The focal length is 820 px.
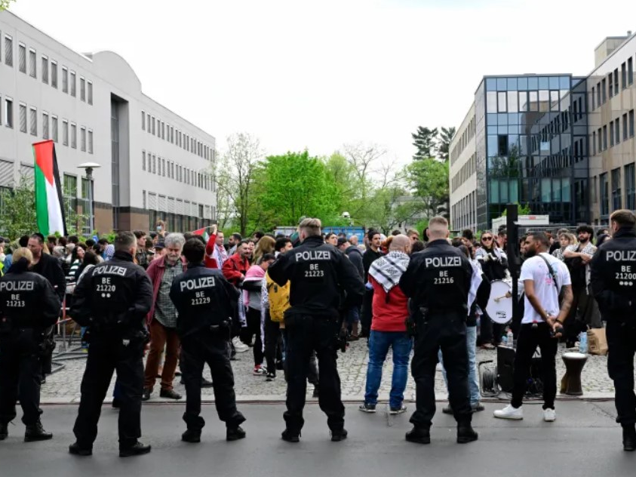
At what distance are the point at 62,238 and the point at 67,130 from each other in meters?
39.7

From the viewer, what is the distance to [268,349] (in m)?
10.8

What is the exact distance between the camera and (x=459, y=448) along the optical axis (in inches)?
289

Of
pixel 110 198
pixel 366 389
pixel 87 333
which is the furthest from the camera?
pixel 110 198

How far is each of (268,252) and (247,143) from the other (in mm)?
67082

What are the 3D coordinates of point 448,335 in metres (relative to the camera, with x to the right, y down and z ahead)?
(1.22, 0.90, 7.67)

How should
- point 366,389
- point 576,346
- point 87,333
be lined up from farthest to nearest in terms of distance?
point 576,346 → point 366,389 → point 87,333

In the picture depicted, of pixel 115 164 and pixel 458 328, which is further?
pixel 115 164

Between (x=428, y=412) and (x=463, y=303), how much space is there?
1077mm

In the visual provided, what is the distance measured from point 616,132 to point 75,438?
53416mm

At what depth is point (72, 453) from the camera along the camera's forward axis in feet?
24.1

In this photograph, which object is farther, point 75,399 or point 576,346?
point 576,346

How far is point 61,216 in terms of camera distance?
627 inches

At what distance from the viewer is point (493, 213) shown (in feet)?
222

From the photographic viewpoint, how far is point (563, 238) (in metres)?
14.0

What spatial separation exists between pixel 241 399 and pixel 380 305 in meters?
2.15

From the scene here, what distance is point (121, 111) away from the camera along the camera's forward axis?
6945 cm

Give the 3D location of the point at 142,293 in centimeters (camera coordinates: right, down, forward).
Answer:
(-159, 50, 746)

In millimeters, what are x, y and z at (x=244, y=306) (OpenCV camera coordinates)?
(-1072, 989, 12060)

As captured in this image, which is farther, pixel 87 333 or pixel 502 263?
pixel 502 263

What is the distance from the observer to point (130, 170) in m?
70.4

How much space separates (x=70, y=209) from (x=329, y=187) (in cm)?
3233

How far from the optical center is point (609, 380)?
35.0ft
